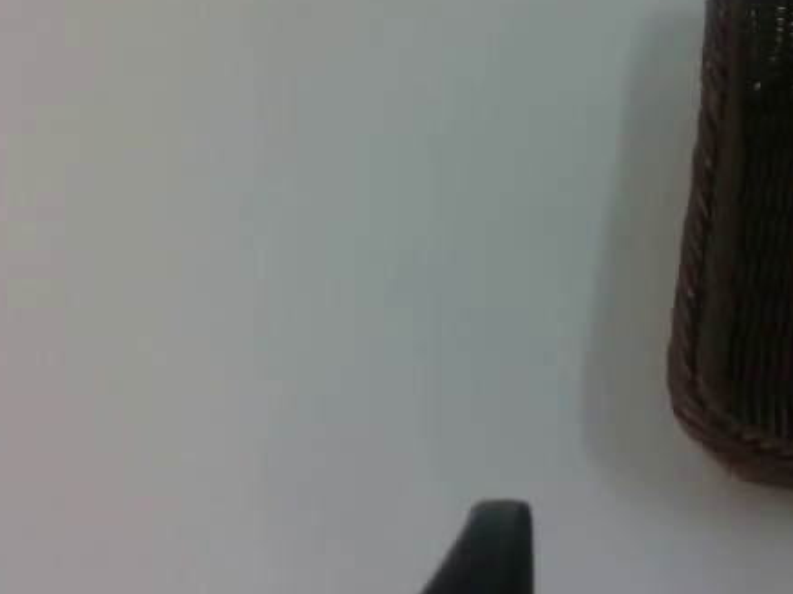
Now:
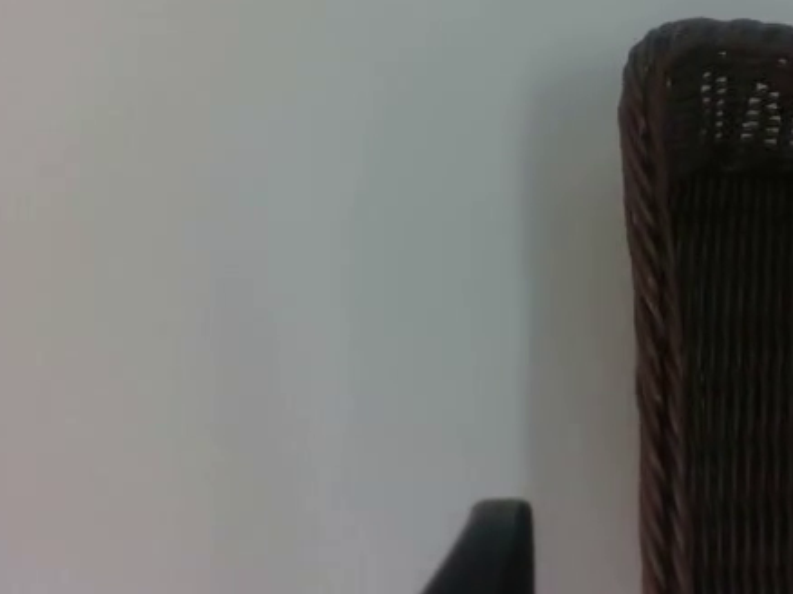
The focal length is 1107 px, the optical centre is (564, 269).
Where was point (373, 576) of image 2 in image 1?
[469, 306]
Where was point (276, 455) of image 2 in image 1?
[407, 216]
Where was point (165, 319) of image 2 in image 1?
[341, 120]
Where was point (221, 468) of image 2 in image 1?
[366, 216]
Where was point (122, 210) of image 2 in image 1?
[322, 51]
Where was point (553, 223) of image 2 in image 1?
[647, 109]
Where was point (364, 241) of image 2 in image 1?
[497, 97]
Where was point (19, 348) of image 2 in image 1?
[234, 119]
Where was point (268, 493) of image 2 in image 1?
[398, 238]
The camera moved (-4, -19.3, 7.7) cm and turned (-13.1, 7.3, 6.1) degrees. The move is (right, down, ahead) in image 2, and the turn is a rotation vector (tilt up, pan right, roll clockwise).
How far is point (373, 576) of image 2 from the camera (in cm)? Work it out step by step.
In image 1: (469, 306)
Lens distortion: small
Corrected for the turn = (469, 306) rotated by (13.1, -7.3, -6.1) degrees = (312, 67)
Parallax in y = 67 − 576 = -509 px
Pixels from centre = 67 − 269 = -202 px
Depth = (focal length × move down − pixels from centre × move ahead) / parallax = (1107 × (-19.3) − (-202) × 7.7) / (-509) = (-21365.1 − (-1555.4)) / (-509) = -19809.7 / (-509) = 38.9 cm
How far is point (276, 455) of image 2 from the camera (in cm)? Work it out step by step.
In image 1: (407, 216)
Lens distortion: small
Corrected for the turn = (407, 216) rotated by (13.1, -7.3, -6.1) degrees = (231, -24)
Parallax in y = -24 − 455 = -479 px
Pixels from centre = -24 − 269 = -293 px
Depth = (focal length × move down − pixels from centre × move ahead) / parallax = (1107 × (-19.3) − (-293) × 7.7) / (-479) = (-21365.1 − (-2256.1)) / (-479) = -19109 / (-479) = 39.9 cm
